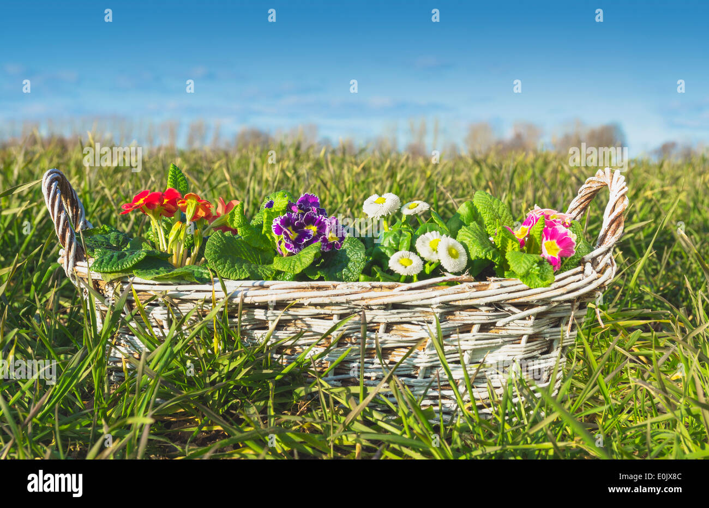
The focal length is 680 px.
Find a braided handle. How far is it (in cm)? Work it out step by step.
Position in the image: (63, 215)
Edge pixels: (54, 169), (76, 283)
Size in pixels = √((76 - 54)² + (283 - 169)²) = 116 px
Physical size ≈ 10.7 cm
Distance from the camera = focal length · physical size / size in pixels = 680 · 10.7 / 116 = 62.7 cm
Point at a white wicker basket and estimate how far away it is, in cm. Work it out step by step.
Position in the image: (387, 312)
Edge pixels: (85, 295), (578, 321)
Size in pixels = √((578 - 85)² + (321 - 295)²) = 494 px
Physical size ≈ 43.2 cm
Distance from the camera = focal length · physical size / size in pixels = 680 · 43.2 / 494 = 59.5 cm
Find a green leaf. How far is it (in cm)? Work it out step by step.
Position in the image: (174, 273)
Edge pixels: (133, 273), (208, 274)
Size in pixels = √((208 - 133)² + (274 - 273)²) = 75 px
Physical size ≈ 6.8 cm
Distance from the camera = focal length · physical size / size in pixels = 680 · 6.8 / 75 = 61.7 cm
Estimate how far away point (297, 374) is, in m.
0.61
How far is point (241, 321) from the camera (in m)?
0.60
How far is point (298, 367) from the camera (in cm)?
60.3
